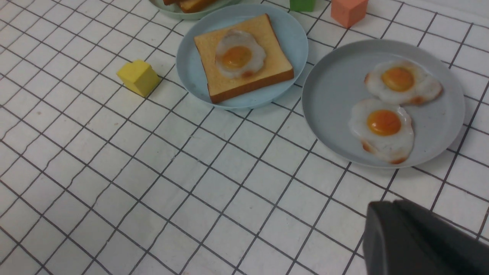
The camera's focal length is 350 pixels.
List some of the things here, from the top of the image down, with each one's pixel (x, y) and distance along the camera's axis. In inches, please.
- light blue plate: [292, 36]; 19.8 in
- fried egg: [238, 54]; 18.7 in
- bread slice: [276, 68]; 18.2 in
- yellow block: [138, 76]; 18.6 in
- fried egg: [398, 82]; 17.2 in
- gray plate: [335, 84]; 18.1 in
- fried egg: [384, 130]; 16.2 in

